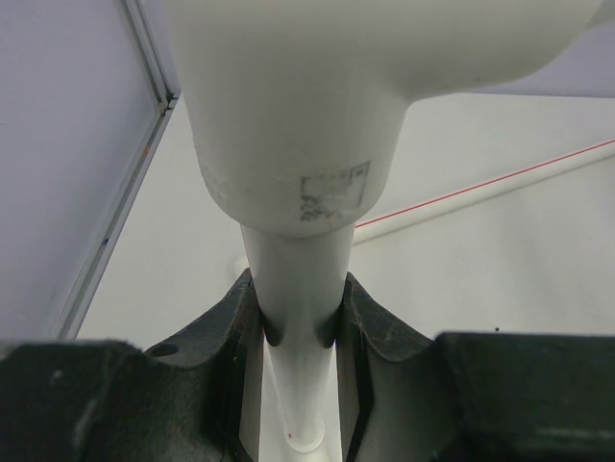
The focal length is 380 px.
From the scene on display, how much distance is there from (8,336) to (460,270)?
51.3 centimetres

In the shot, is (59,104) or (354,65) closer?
(354,65)

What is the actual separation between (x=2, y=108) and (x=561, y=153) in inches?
28.36

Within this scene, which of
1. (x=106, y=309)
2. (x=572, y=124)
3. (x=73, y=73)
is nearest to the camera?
(x=106, y=309)

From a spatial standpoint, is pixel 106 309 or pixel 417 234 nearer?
pixel 106 309

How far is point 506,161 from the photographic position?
56.0 centimetres

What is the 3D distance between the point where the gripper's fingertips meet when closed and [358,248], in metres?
0.33

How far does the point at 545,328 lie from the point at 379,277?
188mm

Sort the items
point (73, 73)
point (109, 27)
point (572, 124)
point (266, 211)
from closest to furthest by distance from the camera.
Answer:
point (266, 211) → point (73, 73) → point (109, 27) → point (572, 124)

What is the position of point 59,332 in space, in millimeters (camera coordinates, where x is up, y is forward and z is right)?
(-120, 453, -303)

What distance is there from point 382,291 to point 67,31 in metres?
0.50

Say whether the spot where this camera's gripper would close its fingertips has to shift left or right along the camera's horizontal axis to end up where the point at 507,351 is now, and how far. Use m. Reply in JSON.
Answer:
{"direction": "right", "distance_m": 0.022}

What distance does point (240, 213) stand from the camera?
0.08m

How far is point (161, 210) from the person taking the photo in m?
0.52

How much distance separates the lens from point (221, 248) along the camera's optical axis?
1.568 ft

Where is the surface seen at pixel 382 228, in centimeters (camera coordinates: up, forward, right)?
(0.6, 48.7, 9.6)

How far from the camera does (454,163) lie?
560 millimetres

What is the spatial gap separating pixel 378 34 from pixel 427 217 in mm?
472

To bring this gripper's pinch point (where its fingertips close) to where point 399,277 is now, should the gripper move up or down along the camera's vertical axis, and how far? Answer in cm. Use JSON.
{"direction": "down", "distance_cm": 3.5}

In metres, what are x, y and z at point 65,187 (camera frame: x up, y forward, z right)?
(0.058, 0.475, -0.308)

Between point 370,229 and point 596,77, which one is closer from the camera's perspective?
point 370,229

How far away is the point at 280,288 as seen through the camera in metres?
0.10

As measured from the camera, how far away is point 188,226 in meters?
0.50

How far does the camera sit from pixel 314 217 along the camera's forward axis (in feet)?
0.24

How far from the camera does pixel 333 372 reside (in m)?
0.39

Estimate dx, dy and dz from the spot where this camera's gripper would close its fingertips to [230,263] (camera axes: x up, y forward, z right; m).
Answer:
(-0.019, 0.316, -0.093)
